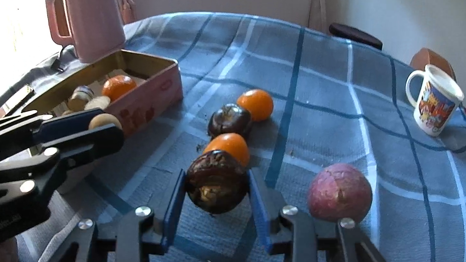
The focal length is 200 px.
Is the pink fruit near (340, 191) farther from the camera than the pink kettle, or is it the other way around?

Looks like the pink kettle.

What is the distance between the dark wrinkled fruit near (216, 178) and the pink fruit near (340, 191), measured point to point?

About 77 mm, straight-line.

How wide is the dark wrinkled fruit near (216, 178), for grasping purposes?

35 mm or so.

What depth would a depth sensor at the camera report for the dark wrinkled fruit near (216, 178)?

It's roughly 108 mm from the lens.

